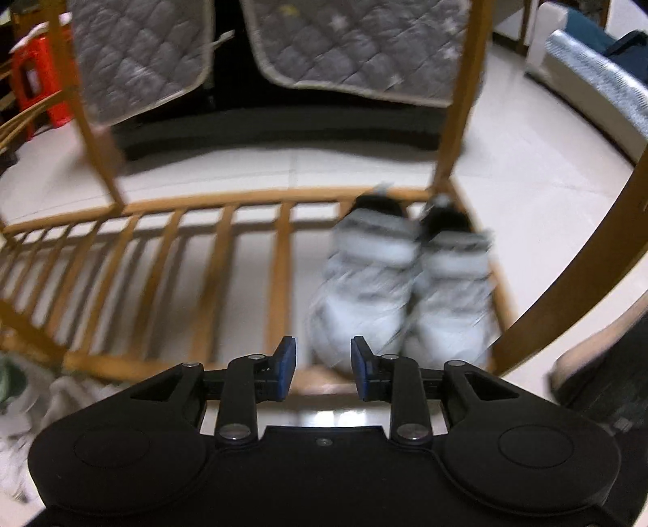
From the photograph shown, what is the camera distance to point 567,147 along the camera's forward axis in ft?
1.886

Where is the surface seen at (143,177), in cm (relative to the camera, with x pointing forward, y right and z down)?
(45.6, -32.4, -16.4)

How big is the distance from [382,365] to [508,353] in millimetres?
136

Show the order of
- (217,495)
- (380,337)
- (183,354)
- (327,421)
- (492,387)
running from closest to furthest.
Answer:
(217,495) < (492,387) < (380,337) < (327,421) < (183,354)

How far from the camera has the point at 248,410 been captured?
0.206 feet

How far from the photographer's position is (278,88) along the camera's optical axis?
405mm

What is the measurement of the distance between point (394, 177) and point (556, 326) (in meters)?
0.339

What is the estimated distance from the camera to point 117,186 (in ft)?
1.027

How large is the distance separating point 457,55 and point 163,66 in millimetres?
432

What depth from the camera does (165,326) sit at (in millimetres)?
276

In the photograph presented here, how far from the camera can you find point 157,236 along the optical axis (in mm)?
358

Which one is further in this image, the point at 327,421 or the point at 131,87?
the point at 131,87

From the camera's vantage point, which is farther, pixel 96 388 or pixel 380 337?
pixel 96 388

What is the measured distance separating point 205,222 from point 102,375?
233 millimetres

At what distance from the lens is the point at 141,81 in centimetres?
34.1

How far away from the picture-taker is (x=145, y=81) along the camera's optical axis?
0.343 meters

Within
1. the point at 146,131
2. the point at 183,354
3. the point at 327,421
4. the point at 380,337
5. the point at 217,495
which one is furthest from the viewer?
the point at 146,131

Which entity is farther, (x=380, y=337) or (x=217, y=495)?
(x=380, y=337)

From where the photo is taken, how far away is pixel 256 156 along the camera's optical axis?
1.530 ft

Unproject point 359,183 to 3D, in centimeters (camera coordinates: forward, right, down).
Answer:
(41.5, 4.8, -12.1)

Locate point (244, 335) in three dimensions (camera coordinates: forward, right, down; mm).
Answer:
(271, -75, 62)

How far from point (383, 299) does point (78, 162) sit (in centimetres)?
81.0

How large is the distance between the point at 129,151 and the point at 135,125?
2.79 inches
